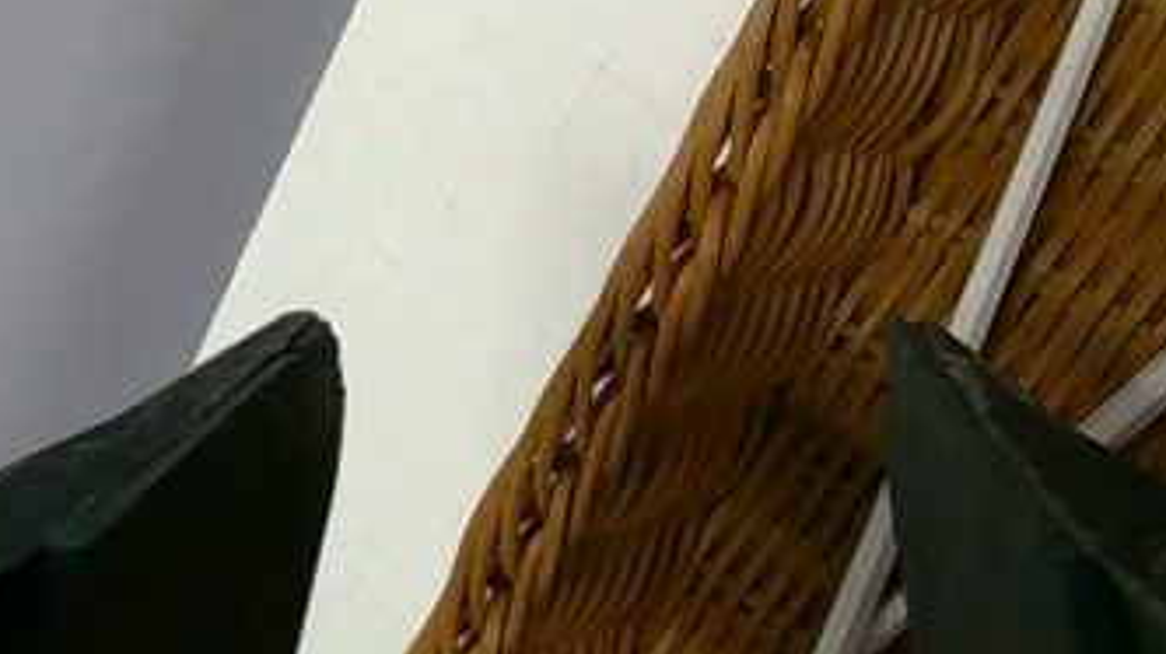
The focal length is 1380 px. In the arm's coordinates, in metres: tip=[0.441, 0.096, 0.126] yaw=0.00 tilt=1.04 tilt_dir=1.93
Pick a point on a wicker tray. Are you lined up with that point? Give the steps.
Wicker tray: at (754, 218)
Spot straight below the gripper: (950, 320)
Gap right in the image: about -0.013 m
Gap up in the image: about 0.017 m
Image right, in the arm's axes = (cos(yaw), sin(yaw)) = (cos(0.00), sin(0.00)) = (1.000, 0.000)
Image up, in the arm's axes = (-sin(yaw), cos(yaw)) = (0.000, 1.000)
Move = gap right * image right + gap up * image up = -0.013 * (1.000, 0.000) + 0.017 * (0.000, 1.000) = (-0.013, 0.017) m
Goal = tip + move = (0.441, 0.096) + (-0.013, 0.017) = (0.428, 0.113) m
Distance to move = sqrt((-0.013)^2 + 0.017^2) = 0.021 m
Lined up (within 0.02 m)? 0.021 >= 0.02, so no
